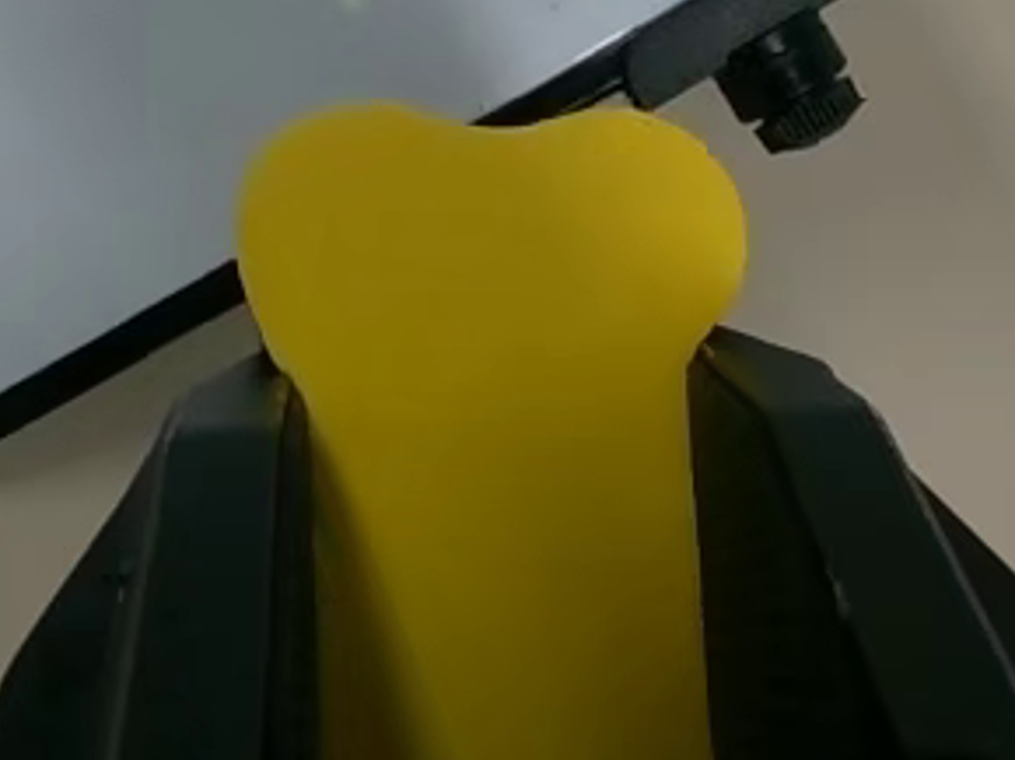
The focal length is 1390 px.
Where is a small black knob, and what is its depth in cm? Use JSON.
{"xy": [785, 89], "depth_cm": 15.9}
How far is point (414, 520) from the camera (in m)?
0.087
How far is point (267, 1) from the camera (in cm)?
17.2
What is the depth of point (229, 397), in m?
0.086
